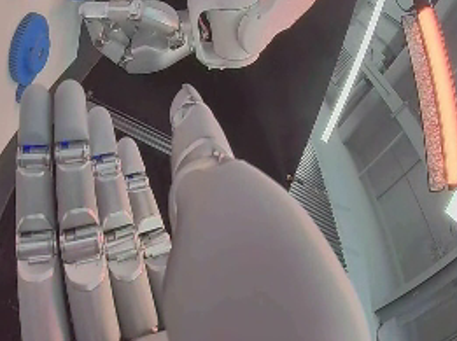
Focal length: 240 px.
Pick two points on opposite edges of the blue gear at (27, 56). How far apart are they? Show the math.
Actual span: about 6.1 cm
Opposite edges: (22, 84), (37, 14)
Span in the image = sqrt((37 - 22)^2 + (84 - 14)^2) = 72 px
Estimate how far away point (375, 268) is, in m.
1.73
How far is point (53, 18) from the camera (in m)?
0.23
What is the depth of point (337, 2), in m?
1.07
